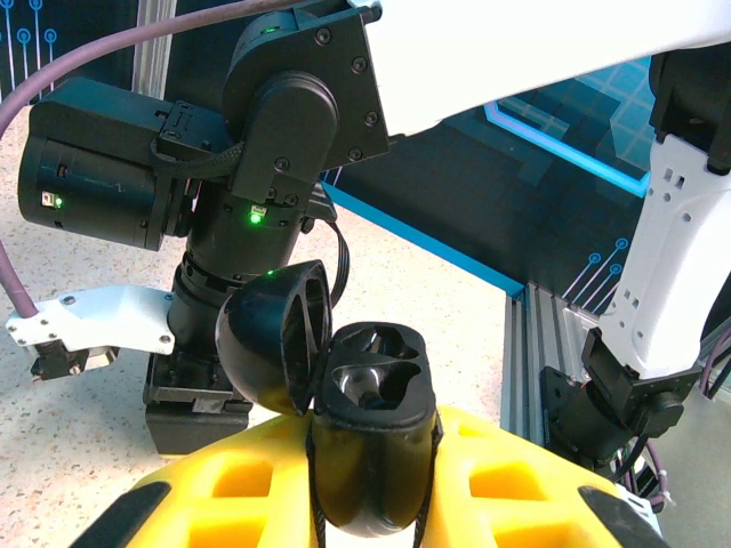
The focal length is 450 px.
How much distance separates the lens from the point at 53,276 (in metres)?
0.387

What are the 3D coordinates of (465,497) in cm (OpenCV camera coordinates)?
(1.4, 3.0, 6.0)

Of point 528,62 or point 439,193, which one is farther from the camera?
point 439,193

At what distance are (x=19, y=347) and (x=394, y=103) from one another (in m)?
0.327

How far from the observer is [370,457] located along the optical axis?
6.6 centimetres

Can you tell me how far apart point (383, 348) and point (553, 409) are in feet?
1.512

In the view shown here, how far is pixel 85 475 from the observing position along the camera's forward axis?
0.277 meters

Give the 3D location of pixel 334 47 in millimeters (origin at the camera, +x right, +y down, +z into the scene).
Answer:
(-12, -86, 169)

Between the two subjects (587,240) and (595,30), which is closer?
(595,30)

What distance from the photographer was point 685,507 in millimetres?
470

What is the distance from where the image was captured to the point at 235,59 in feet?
0.580

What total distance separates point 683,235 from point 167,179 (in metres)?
0.311

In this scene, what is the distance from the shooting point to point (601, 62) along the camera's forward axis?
0.199 m

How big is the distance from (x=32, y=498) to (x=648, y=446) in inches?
22.33

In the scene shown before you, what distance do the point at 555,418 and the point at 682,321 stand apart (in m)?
0.190

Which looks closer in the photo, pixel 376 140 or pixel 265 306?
pixel 265 306

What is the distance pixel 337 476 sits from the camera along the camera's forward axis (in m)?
0.069

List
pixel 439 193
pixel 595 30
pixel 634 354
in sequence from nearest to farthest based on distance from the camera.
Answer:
1. pixel 595 30
2. pixel 634 354
3. pixel 439 193

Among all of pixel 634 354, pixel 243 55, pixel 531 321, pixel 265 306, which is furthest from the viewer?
pixel 531 321

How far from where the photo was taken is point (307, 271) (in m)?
0.091

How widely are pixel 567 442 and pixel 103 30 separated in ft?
2.671

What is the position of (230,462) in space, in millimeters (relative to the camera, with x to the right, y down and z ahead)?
(-21, 30, 69)

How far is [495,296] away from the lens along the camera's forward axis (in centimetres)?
65.9
